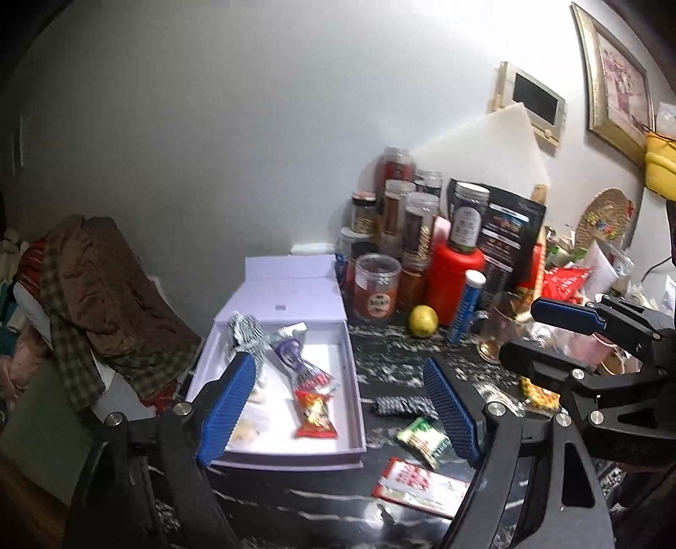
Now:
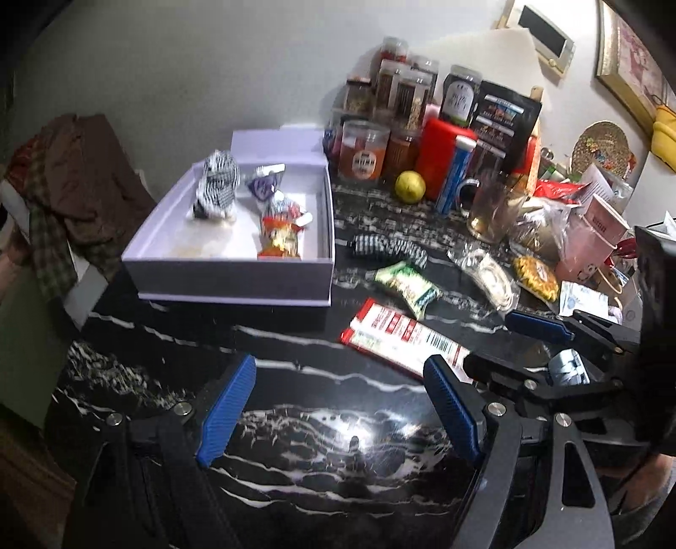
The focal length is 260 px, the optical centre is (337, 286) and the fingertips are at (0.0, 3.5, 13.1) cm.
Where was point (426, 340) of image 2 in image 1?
[440, 485]
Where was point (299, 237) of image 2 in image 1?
[329, 404]
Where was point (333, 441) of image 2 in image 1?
out of view
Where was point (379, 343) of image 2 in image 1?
[402, 493]
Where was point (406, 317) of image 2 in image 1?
[423, 469]
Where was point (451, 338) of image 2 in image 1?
[461, 479]
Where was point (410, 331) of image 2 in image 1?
[426, 481]
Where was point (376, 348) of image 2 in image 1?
[400, 497]
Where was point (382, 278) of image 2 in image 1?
[403, 438]
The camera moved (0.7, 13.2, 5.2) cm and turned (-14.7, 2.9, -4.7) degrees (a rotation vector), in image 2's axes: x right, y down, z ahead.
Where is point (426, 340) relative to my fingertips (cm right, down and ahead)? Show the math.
In image 1: (440, 485)
Lens distortion: too large to triangulate
Estimated depth ≈ 23.6 cm
Right of the camera ≈ 8.6 cm
Down from the camera ≈ 5.3 cm
Offset = (right, down, depth) − fingertips = (8.6, 5.3, 23.6) − (0.0, 3.5, 13.1) = (8.6, 1.8, 10.5) cm
Between the fingers? no
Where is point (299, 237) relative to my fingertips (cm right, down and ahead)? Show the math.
In image 1: (329, 404)
Lens distortion: too large to triangulate
Estimated depth ≈ 32.9 cm
Right of the camera = (x − centre x) × depth / focal length = (299 − 337) × 32.9 / 260 = -4.8 cm
Down from the camera = (y − centre y) × depth / focal length = (237 − 286) × 32.9 / 260 = -6.2 cm
Offset = (right, down, depth) − fingertips = (-4.8, -6.2, 32.9) − (0.0, 3.5, 13.1) = (-4.8, -9.7, 19.8) cm
Between the fingers? no
